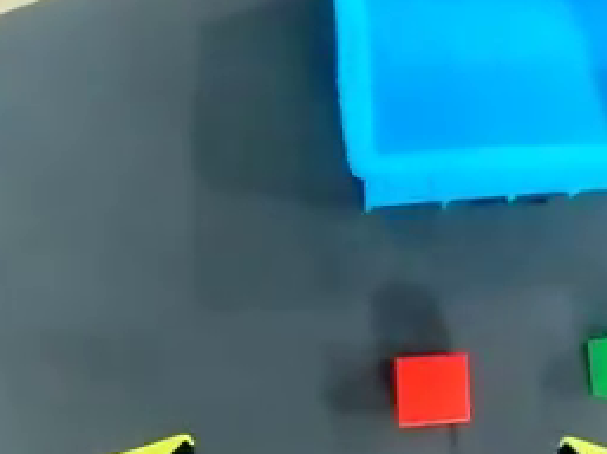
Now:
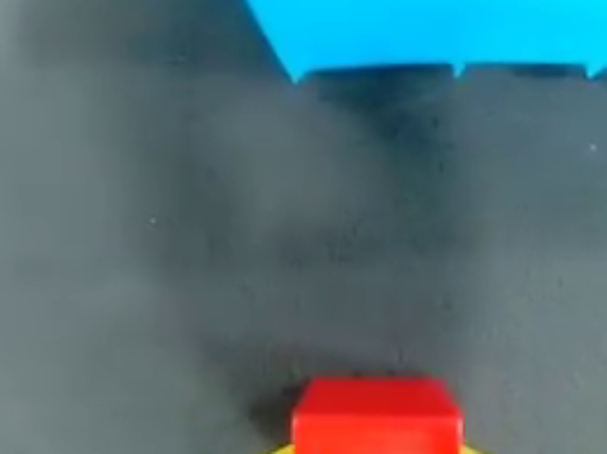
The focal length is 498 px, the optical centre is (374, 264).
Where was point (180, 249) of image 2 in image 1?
[309, 295]
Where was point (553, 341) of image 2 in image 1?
[496, 335]
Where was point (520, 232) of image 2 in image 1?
[476, 282]
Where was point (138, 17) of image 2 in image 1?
[274, 172]
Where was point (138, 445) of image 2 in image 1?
[279, 402]
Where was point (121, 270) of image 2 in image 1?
[275, 306]
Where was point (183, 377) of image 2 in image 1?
[309, 361]
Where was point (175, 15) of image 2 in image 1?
[297, 173]
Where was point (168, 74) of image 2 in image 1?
[297, 206]
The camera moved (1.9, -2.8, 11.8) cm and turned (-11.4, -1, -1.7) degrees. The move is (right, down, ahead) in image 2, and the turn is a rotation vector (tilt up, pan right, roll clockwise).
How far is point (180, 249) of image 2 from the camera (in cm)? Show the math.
In image 1: (309, 295)
Lens distortion: too large to triangulate
Depth by eye: about 10.9 cm
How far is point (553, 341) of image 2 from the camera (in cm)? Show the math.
In image 1: (496, 335)
Lens distortion: too large to triangulate
Depth by eye: about 11.1 cm
